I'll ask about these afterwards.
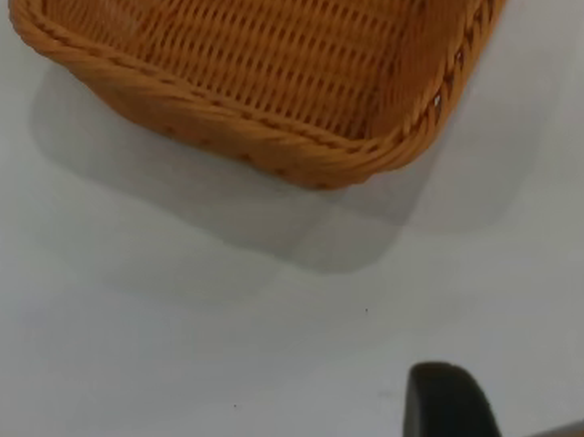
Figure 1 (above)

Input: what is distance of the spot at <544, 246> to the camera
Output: About 19.2 inches
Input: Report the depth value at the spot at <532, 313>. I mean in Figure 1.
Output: About 18.6 inches
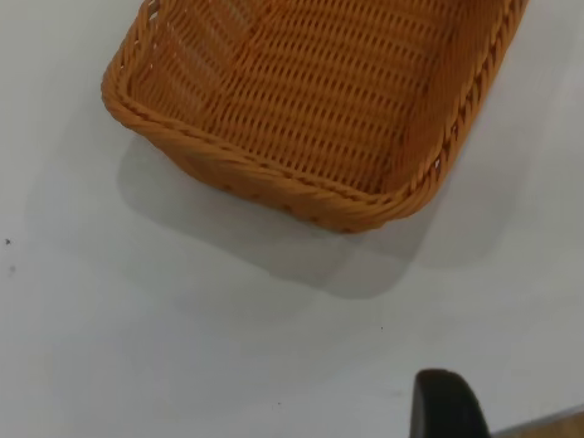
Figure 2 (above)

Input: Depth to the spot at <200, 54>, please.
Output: About 20.4 inches
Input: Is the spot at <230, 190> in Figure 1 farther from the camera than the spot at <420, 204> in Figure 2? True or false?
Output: True
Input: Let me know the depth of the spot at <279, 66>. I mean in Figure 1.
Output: About 20.4 inches
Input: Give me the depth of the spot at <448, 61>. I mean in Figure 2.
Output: About 21.0 inches
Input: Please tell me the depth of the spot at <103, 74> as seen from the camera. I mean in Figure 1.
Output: About 16.2 inches
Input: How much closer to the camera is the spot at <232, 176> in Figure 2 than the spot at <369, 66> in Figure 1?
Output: 2.7 inches
